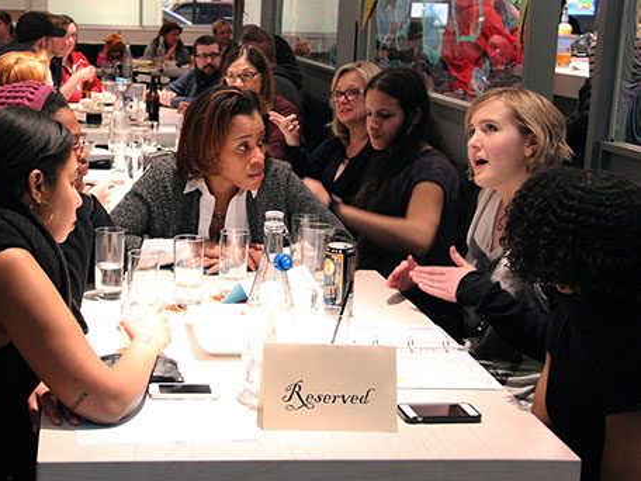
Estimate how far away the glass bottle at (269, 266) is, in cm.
254.5
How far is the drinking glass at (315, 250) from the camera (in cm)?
320.1
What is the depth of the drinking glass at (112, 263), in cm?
303.3
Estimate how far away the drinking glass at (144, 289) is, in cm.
278.5
